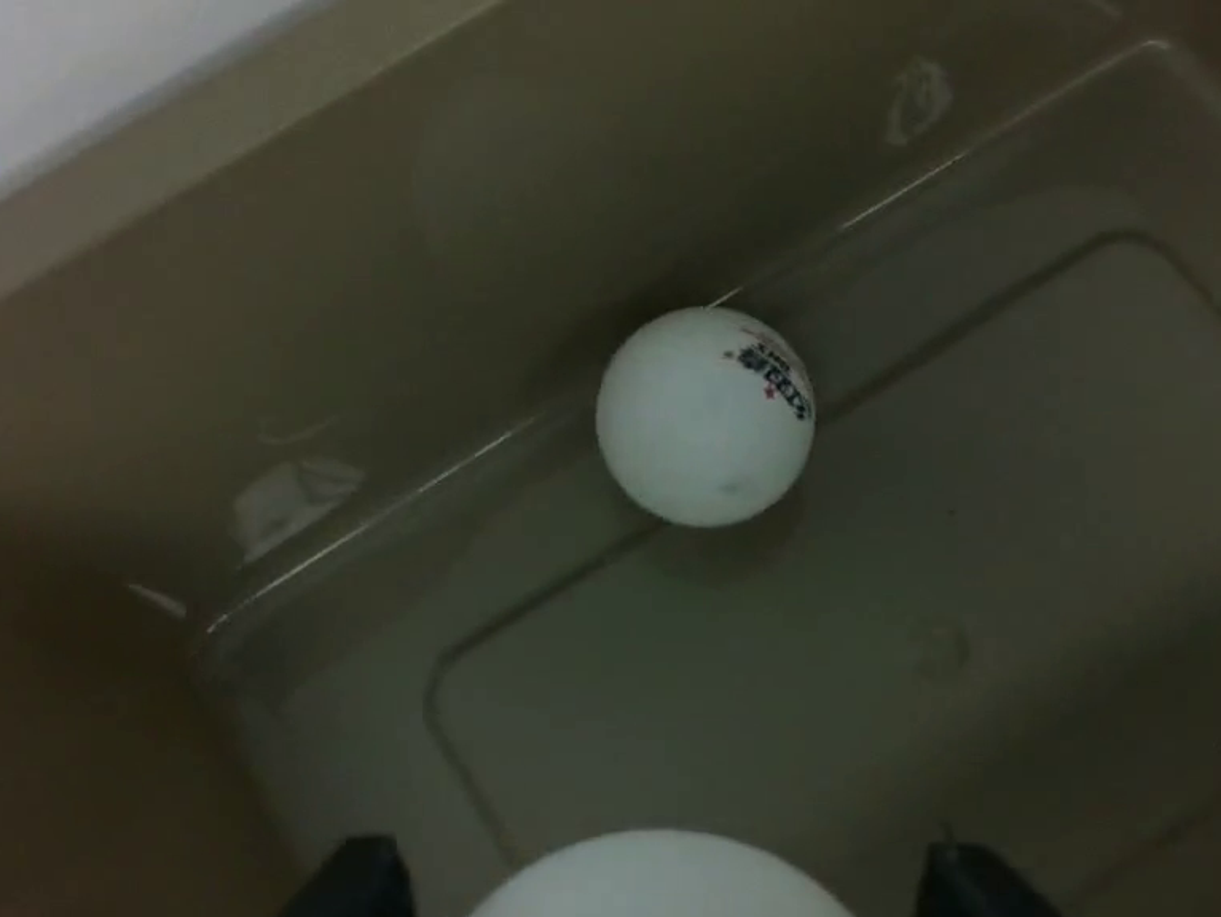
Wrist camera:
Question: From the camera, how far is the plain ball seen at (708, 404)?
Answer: Estimated at 252 millimeters.

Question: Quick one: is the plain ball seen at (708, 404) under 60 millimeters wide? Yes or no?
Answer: yes

